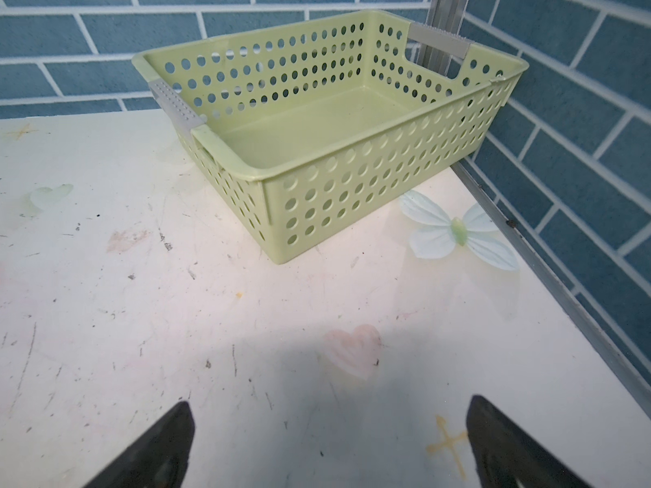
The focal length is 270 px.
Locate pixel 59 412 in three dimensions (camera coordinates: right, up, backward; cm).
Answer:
(-14.5, -8.6, -14.5)

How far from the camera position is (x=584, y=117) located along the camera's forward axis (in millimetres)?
235

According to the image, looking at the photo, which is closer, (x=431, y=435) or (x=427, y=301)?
(x=431, y=435)

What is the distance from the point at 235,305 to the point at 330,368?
0.076 m

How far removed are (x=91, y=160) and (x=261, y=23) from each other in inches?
9.77

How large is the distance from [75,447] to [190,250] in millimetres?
125

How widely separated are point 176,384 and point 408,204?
22.6cm

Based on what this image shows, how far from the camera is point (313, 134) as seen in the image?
32.7cm

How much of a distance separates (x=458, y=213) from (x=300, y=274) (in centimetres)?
15.9

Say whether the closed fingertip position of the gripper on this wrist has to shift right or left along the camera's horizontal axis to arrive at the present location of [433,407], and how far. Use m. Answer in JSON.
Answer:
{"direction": "right", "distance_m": 0.063}

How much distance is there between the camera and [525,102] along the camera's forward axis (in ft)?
0.938

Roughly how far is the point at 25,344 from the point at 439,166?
0.351 meters

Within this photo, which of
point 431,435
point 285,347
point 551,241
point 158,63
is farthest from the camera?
point 551,241

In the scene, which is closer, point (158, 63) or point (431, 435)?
point (431, 435)

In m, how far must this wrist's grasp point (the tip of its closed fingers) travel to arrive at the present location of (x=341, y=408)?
0.069

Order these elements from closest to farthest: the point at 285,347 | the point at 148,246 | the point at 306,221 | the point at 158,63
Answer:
the point at 285,347, the point at 306,221, the point at 148,246, the point at 158,63

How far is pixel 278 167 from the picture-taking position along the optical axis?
15.0 centimetres

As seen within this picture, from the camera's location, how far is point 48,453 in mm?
134

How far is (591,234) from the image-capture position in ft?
0.792

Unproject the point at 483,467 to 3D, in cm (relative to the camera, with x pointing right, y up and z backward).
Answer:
(4.9, -6.5, -8.3)

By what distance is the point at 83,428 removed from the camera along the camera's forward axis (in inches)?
5.55

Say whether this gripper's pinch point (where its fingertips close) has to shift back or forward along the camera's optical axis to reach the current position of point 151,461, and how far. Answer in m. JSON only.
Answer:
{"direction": "back", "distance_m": 0.023}

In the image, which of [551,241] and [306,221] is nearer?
[306,221]

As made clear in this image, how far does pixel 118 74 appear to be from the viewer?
13.61 inches

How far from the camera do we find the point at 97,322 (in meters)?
0.177

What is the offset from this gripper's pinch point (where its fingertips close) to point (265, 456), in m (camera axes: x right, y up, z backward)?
(-0.030, -0.049, -0.044)

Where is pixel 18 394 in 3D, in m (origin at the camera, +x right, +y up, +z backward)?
(-0.173, -0.079, -0.149)
